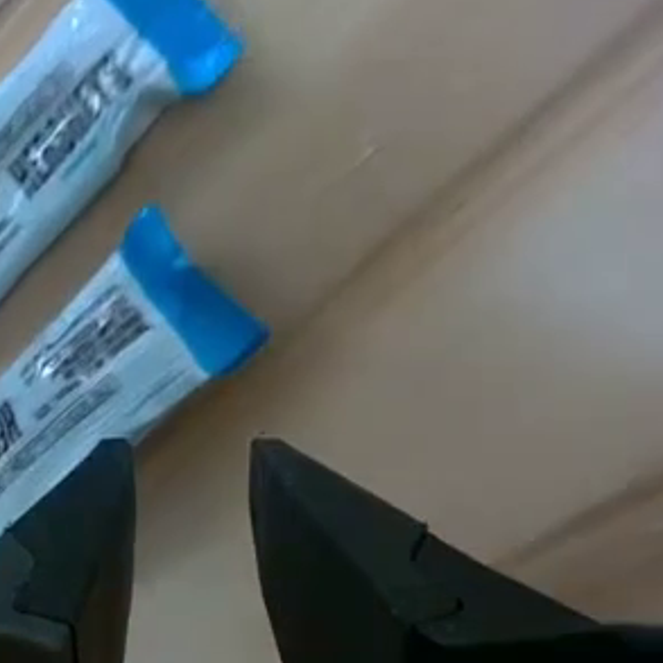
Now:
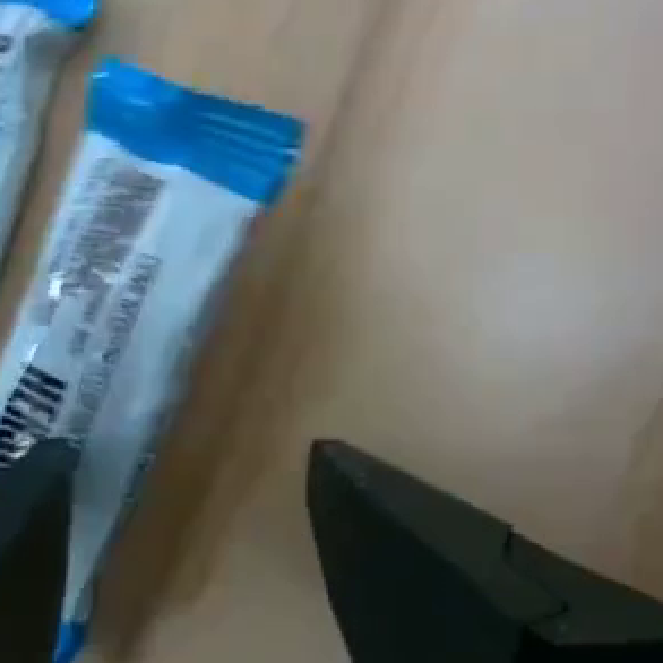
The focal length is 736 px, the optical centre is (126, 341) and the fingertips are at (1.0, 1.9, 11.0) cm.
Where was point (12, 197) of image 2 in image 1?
[74, 208]
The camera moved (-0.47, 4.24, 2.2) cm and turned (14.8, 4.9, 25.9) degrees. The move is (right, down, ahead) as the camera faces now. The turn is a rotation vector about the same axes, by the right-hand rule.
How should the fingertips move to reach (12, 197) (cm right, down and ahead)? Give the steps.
Same point in image 1: (74, 208)
Lens distortion: small
Corrected for the turn = (74, 208) rotated by (-14.8, -4.9, -25.9) degrees = (2, 443)
Parallax in y = 443 − 197 = 246 px
Pixels from centre = 443 − 341 = 102 px
Depth = (focal length × move down − pixels from centre × move ahead) / parallax = (736 × 4.24 − 102 × 2.2) / 246 = (3120.64 − 224.4) / 246 = 2896.24 / 246 = 11.8 cm
Right of the camera = (x − centre x) × depth / focal length = (12 − 126) × 11.8 / 736 = -1.8 cm
Down from the camera = (y − centre y) × depth / focal length = (197 − 341) × 11.8 / 736 = -2.3 cm
Offset = (right, down, depth) − fingertips = (-1.8, -2.3, 11.8) − (1.0, 1.9, 11.0) = (-2.8, -4.2, 0.8) cm
Is that point where the fingertips would close? no
